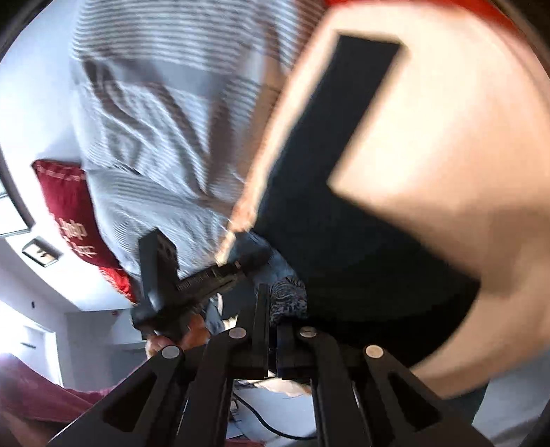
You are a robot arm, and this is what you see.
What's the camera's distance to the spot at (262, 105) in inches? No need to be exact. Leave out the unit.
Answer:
15
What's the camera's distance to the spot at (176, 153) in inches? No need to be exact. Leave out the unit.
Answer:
17
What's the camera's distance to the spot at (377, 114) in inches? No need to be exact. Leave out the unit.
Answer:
8
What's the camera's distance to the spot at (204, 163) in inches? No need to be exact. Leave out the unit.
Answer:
18
